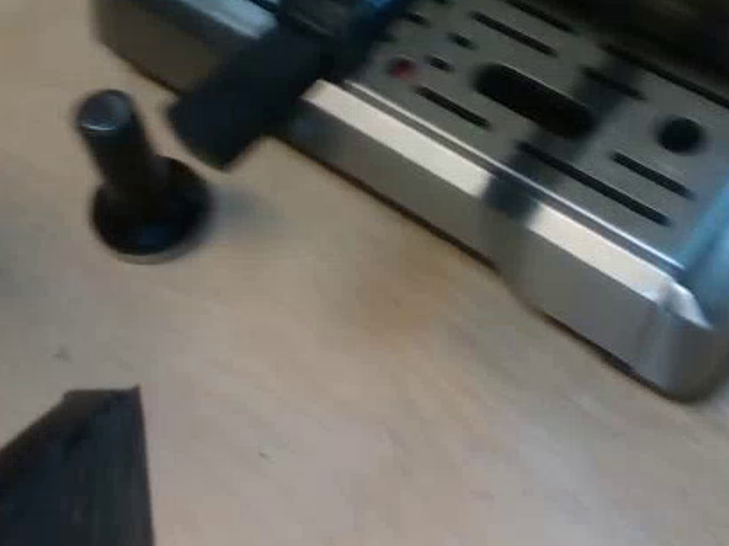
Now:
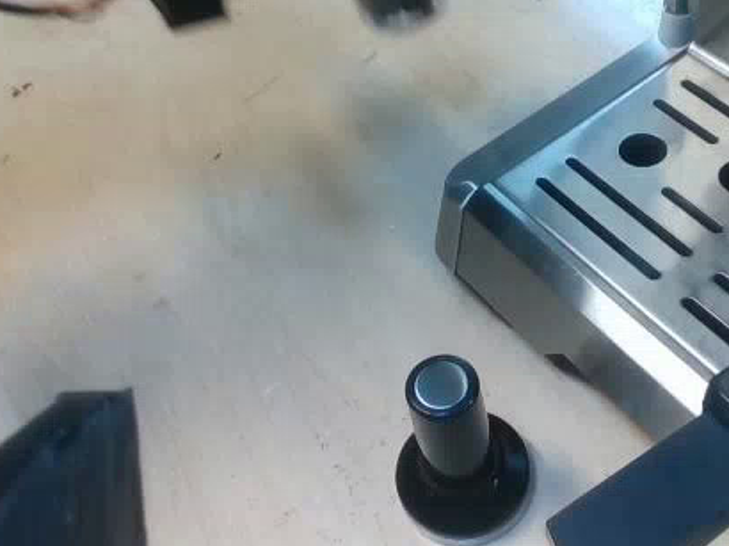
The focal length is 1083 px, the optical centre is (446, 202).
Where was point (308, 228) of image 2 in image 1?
out of view
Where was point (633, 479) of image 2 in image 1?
[226, 73]
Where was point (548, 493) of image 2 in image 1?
[223, 208]
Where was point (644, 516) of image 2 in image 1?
[235, 93]
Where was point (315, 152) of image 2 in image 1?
out of view
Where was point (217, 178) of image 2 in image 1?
out of view
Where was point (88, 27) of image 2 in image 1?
out of view
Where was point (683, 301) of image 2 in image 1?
hidden
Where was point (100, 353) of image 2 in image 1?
out of view
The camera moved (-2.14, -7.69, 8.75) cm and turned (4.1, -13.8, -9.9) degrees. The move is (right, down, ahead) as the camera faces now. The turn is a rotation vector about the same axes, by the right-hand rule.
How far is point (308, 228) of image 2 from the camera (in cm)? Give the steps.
Match in image 1: out of view, so can't triangulate
Estimated depth ~ 50.2 cm
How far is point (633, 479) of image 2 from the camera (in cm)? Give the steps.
Match in image 1: (226, 73)
Lens distortion: small
With the camera's turn undone = (226, 73) rotated by (-4.1, 13.8, 9.9) degrees = (507, 140)
Disparity in y = 140 - 479 = -339 px
Pixels from centre = 140 - 202 = -62 px
Depth = (focal length * move down - pixels from centre * move ahead) / disparity = (1083 * (-7.69) - (-62) * 8.75) / (-339) = (-8328.27 - (-542.5)) / (-339) = -7785.77 / (-339) = 23.0 cm
